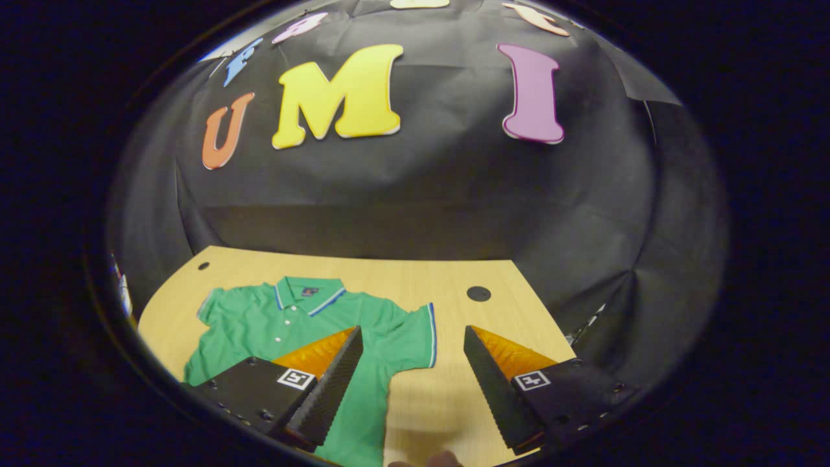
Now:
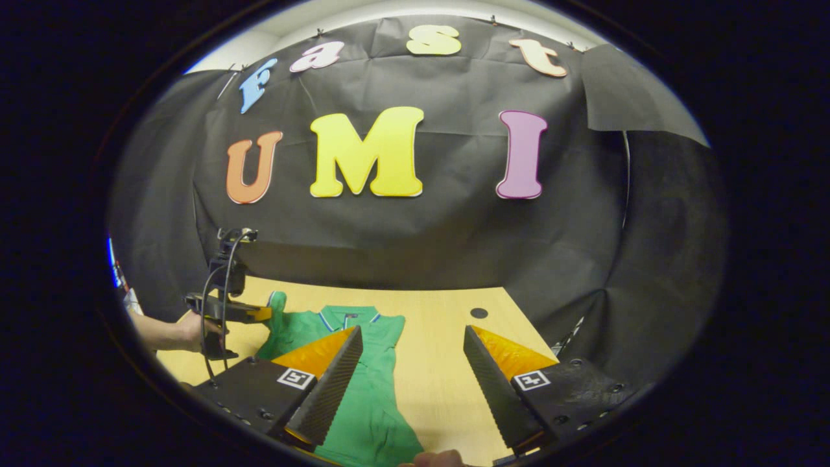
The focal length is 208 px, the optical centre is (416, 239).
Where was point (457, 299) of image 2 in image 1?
[451, 273]
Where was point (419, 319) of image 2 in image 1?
[398, 298]
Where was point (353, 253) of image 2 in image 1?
[318, 211]
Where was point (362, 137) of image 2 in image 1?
[329, 78]
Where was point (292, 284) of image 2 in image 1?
[259, 253]
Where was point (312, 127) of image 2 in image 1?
[281, 80]
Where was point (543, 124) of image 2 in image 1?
[554, 64]
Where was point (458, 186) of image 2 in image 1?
[450, 118]
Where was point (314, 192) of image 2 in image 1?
[275, 143]
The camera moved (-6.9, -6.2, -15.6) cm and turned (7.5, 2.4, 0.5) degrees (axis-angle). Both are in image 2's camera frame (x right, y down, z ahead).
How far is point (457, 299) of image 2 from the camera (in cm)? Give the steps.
Match in image 1: (451, 273)
Lens distortion: too large to triangulate
Depth ≈ 63.9 cm
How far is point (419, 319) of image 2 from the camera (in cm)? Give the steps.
Match in image 1: (398, 298)
Lens distortion: too large to triangulate
Depth ≈ 54.1 cm
